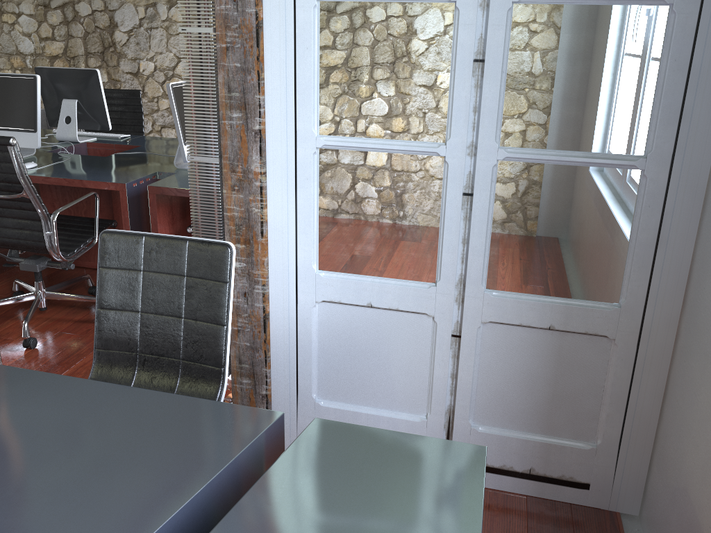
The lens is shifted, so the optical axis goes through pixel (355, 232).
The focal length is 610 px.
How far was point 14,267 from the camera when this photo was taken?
3.95 metres

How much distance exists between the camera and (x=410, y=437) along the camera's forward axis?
4.37 ft

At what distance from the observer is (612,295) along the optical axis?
184 cm

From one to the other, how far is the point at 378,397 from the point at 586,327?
2.42 feet

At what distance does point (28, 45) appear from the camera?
5379 millimetres

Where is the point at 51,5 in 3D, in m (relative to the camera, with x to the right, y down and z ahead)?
(-2.57, -1.91, 5.20)

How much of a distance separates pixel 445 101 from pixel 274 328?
3.17ft

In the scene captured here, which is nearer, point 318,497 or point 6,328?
point 318,497

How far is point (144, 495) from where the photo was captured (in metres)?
1.15

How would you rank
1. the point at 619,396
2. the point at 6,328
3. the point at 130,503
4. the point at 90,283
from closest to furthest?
the point at 130,503
the point at 619,396
the point at 6,328
the point at 90,283

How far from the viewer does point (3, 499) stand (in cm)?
113

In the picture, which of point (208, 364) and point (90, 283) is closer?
point (208, 364)

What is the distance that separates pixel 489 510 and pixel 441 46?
1488mm

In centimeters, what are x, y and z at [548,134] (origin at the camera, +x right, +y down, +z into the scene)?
(55, -28, 175)

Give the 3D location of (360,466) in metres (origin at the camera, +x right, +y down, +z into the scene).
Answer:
(0.01, 0.47, 1.24)

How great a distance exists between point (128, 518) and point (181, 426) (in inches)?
10.6

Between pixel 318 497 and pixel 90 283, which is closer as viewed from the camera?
pixel 318 497

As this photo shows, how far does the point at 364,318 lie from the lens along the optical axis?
206cm

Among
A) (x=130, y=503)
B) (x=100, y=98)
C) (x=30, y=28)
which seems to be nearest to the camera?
(x=130, y=503)

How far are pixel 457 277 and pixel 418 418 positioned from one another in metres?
0.54

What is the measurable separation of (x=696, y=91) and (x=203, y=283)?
143 centimetres

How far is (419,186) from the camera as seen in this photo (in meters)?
1.88

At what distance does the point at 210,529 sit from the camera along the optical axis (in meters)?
1.22
